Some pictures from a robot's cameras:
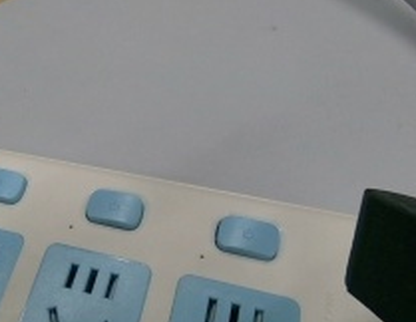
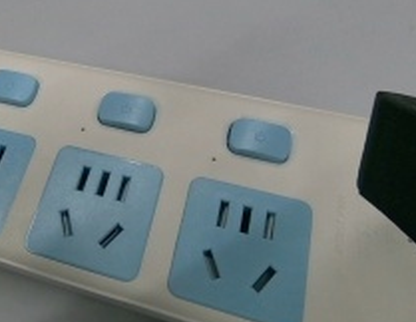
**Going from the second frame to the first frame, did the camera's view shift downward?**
no

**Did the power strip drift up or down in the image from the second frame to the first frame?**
down

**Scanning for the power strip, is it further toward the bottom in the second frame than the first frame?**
no

